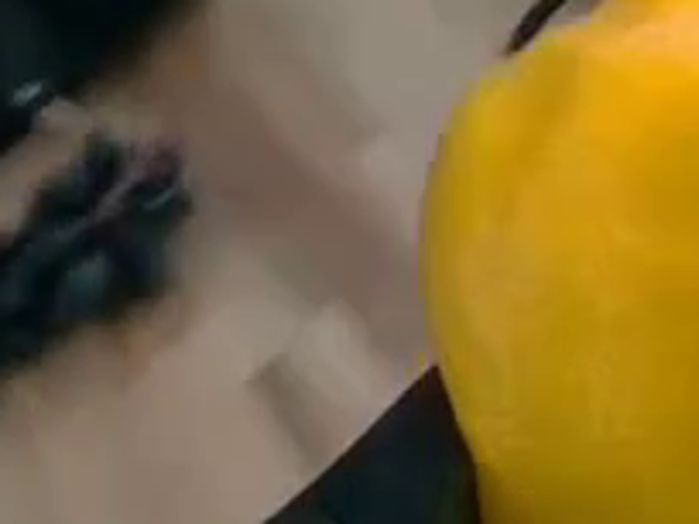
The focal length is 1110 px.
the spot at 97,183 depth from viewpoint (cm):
47.9
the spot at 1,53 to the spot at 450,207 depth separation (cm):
48.6
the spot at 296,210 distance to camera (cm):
47.1
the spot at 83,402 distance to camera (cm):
48.4
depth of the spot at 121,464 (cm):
45.7
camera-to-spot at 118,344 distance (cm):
49.1
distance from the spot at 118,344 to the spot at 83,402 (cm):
2.7
